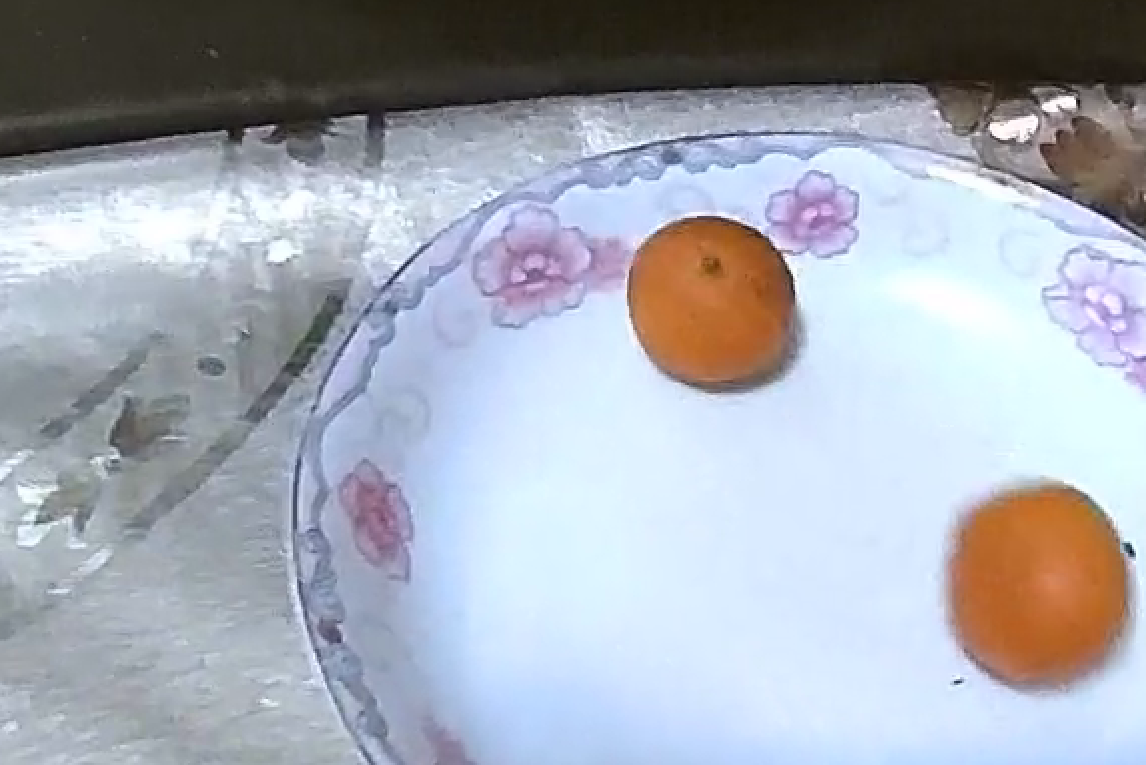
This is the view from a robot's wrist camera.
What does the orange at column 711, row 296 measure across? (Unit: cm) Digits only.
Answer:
3.1
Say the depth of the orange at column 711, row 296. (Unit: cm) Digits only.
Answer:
26.8
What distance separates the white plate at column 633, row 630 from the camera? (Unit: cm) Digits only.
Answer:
24.9
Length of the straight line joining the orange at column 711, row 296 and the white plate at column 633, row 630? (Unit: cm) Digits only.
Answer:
6.4
